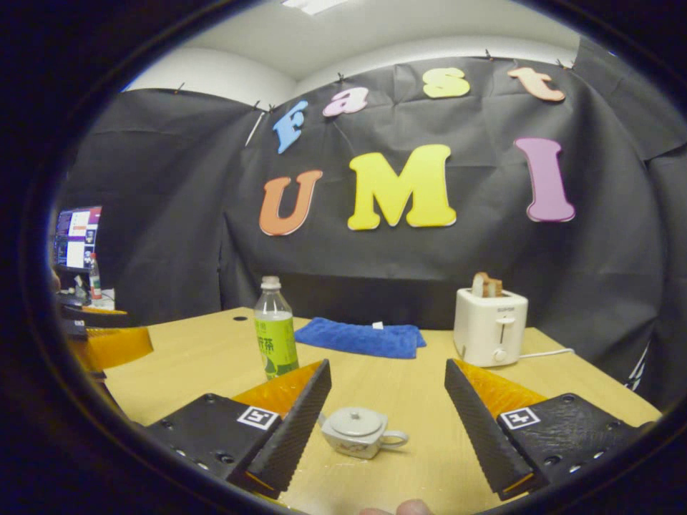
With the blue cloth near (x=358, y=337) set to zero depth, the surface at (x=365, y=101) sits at 24.5 centimeters.
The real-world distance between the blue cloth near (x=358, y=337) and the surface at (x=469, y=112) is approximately 94.1 centimeters.
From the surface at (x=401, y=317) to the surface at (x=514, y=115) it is 90.3 centimeters.
